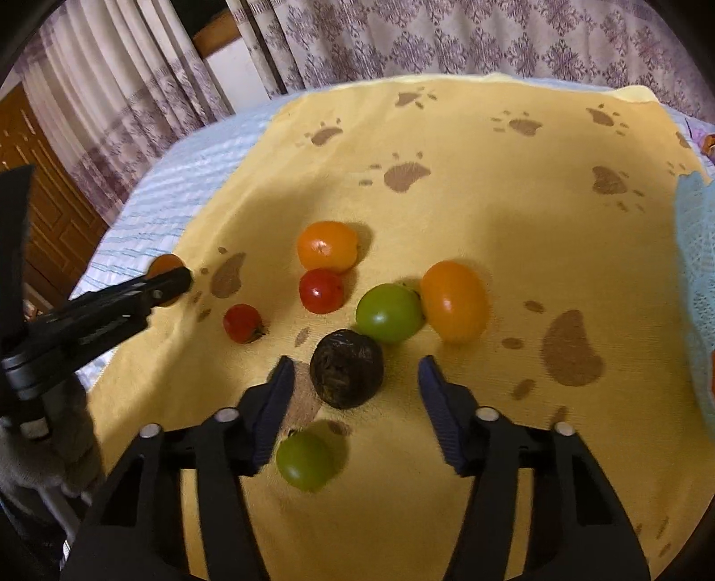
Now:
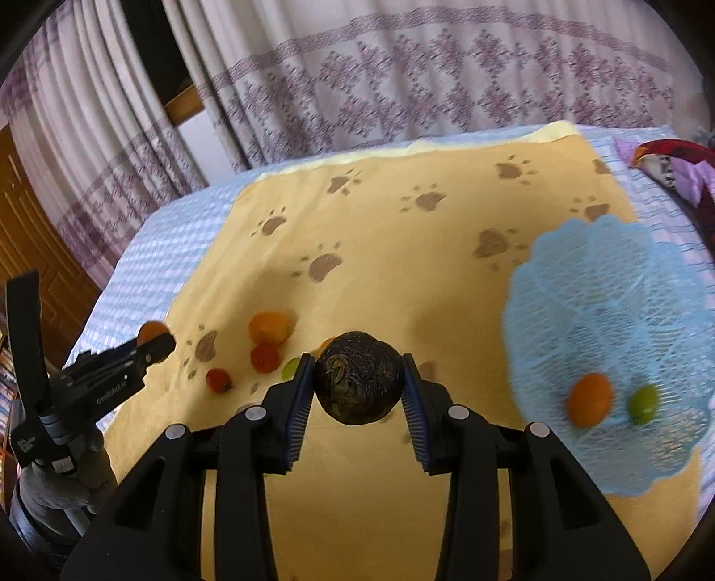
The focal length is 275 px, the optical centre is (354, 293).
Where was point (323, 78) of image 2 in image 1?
[377, 10]
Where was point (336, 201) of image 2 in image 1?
[409, 113]
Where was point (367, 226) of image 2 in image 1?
[456, 140]
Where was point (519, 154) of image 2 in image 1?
[607, 105]
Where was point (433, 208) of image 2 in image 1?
[531, 134]
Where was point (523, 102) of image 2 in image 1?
[589, 66]
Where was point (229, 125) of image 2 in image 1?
[266, 51]
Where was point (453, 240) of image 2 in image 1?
[565, 169]
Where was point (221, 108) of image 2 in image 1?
[258, 34]
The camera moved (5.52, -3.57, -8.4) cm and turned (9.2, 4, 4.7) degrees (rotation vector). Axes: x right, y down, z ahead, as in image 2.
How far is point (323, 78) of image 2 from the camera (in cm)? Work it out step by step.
Same point in image 1: (377, 10)
Lens distortion: too large to triangulate
Depth by eye: about 59.9 cm
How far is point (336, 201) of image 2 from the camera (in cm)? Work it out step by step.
Same point in image 1: (409, 113)
Lens distortion: too large to triangulate
Depth by eye: about 39.4 cm
